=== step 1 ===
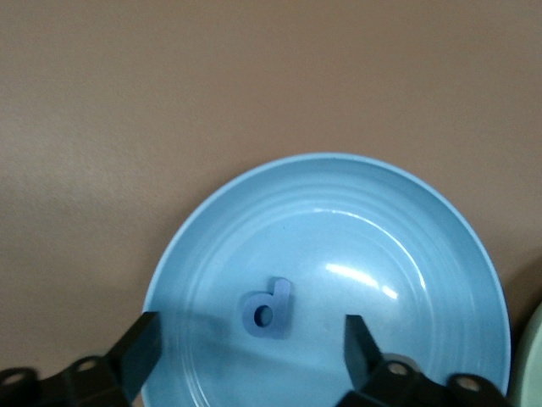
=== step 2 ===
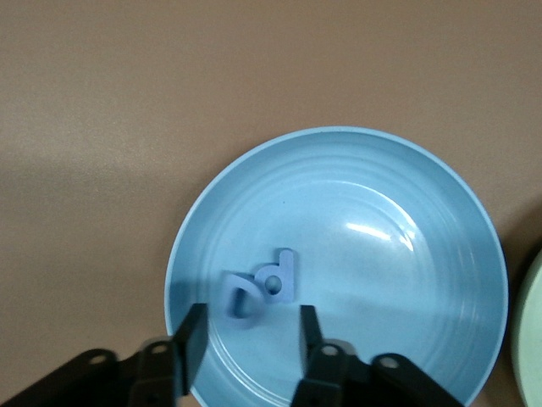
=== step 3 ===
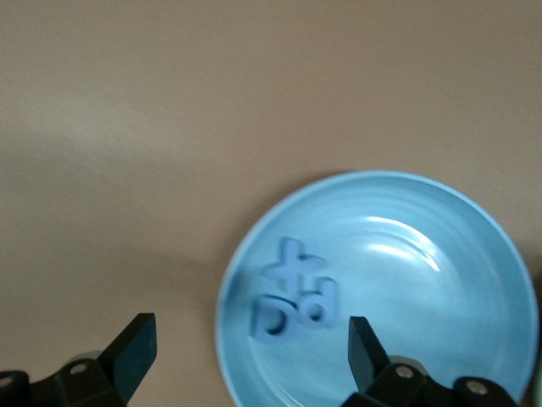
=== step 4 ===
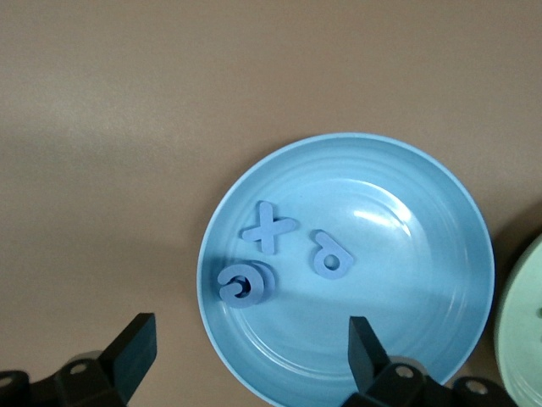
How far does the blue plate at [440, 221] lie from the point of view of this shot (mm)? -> 227 mm
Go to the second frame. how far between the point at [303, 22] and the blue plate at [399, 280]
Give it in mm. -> 176 mm
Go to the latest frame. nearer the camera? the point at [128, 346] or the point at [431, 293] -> the point at [128, 346]
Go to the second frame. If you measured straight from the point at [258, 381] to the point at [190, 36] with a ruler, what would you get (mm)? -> 222 mm
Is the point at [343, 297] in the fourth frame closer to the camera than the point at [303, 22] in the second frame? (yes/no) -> no
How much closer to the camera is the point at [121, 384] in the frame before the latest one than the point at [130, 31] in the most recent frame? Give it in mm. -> 111 mm
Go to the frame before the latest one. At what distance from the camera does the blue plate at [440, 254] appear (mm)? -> 220 mm
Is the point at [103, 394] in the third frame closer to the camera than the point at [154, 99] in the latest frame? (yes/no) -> yes
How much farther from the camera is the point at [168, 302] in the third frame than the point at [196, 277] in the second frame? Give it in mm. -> 32 mm
